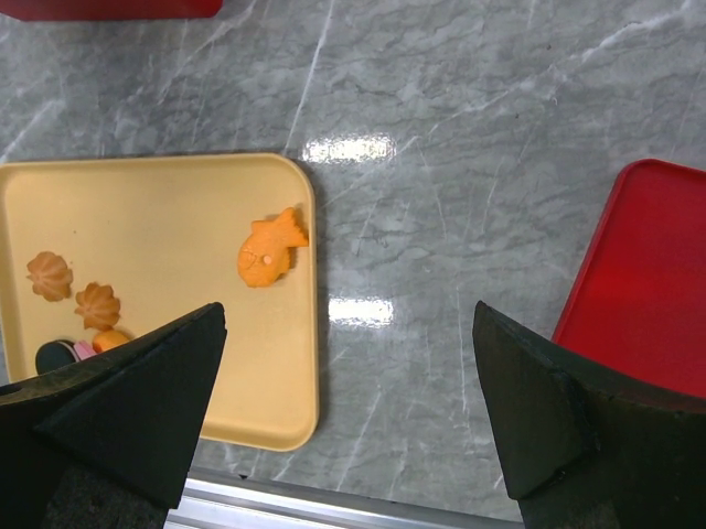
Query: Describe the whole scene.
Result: A grey marble-look surface holds a pale yellow tray on the left and a red tray on the right, with part of another red object at the top left. The yellow tray has an orange fish-shaped item, two small ridged orange-brown pieces and a few other small items partly hidden by the gripper. Two dark gripper fingers reach in from the bottom corners.
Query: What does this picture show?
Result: It shows a gripper's view of a yellow tray holding small items, including an orange fish shape, beside a red tray on a grey marble-look surface.
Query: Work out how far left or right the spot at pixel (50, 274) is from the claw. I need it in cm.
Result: left by 26.3
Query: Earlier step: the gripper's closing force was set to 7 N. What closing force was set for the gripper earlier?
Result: The closing force was set to 7 N.
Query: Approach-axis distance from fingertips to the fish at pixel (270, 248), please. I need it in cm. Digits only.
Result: 11.7
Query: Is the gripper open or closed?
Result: It is open.
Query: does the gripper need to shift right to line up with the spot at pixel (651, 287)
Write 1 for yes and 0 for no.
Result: 1
